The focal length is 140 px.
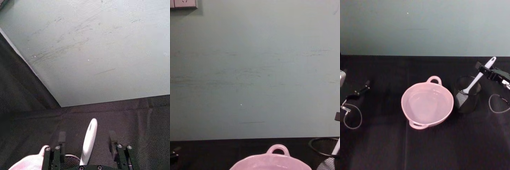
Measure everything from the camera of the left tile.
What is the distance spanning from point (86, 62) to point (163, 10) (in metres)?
0.394

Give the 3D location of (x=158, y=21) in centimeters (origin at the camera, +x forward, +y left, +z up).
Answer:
(52.6, -27.2, 23.6)

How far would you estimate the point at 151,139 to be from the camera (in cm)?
28.2

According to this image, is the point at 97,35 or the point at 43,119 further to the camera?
the point at 97,35

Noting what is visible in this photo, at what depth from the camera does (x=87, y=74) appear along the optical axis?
796mm

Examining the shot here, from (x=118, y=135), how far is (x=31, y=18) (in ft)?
2.228

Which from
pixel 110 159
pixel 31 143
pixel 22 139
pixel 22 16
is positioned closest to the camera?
pixel 110 159

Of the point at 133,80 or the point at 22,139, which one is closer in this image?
the point at 22,139

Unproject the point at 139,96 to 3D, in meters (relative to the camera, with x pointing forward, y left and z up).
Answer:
(0.773, -0.295, -0.063)

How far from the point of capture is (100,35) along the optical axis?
631 millimetres

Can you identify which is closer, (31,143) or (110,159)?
(110,159)

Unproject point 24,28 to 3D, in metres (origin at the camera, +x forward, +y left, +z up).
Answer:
(0.747, 0.332, 0.311)

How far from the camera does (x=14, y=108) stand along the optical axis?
2.981 ft

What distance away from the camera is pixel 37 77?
93.5 centimetres

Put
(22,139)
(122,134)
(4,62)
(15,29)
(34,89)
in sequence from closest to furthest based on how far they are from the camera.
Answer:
(122,134)
(22,139)
(15,29)
(4,62)
(34,89)

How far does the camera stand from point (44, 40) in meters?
0.752

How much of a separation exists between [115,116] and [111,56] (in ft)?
1.239

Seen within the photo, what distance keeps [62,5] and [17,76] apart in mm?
536

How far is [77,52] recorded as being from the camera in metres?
0.726

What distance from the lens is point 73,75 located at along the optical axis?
2.747ft

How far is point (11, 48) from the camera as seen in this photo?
836mm

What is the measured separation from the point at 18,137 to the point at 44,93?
0.460 metres

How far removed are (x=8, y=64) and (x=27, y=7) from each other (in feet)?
1.229
